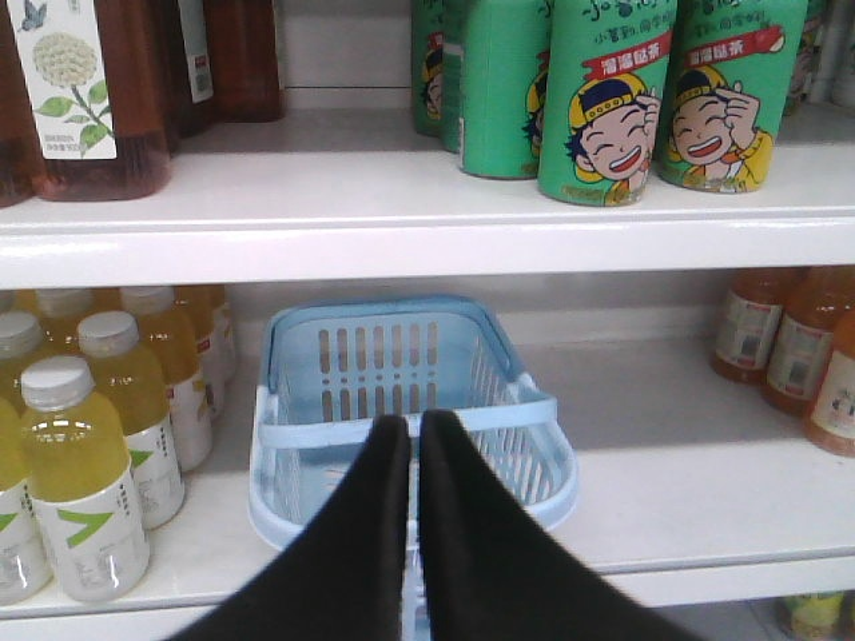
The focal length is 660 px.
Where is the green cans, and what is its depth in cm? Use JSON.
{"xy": [608, 100], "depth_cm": 36.2}
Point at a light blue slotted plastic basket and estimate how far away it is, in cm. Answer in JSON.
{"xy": [376, 358], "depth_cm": 61.4}
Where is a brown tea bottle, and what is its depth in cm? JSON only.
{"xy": [87, 94], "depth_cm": 36.3}
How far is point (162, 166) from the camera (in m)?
0.418
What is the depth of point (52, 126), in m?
0.368
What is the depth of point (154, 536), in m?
0.540
